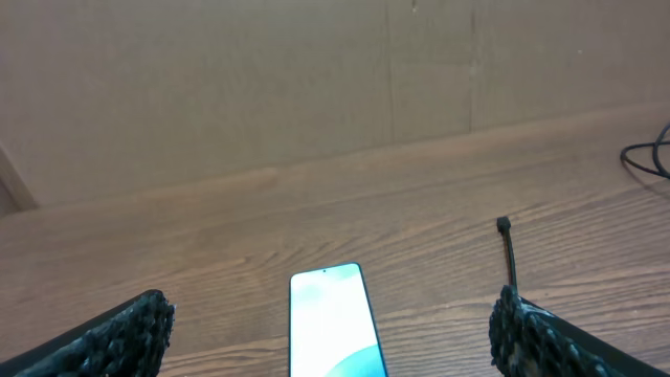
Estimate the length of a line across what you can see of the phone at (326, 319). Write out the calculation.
Physical size ≈ 7.4 cm
Edges: (290, 319), (373, 319)
Apparent size = 373 − 290 = 83 px
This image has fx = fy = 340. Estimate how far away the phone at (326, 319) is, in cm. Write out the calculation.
Depth = focal length × physical size / apparent size = 340 × 7.4 / 83 = 30.3 cm
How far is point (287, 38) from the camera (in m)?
0.542
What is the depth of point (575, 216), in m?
0.386
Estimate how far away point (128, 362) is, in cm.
8.0
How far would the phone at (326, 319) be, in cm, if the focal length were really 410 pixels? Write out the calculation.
Depth = focal length × physical size / apparent size = 410 × 7.4 / 83 = 36.6 cm
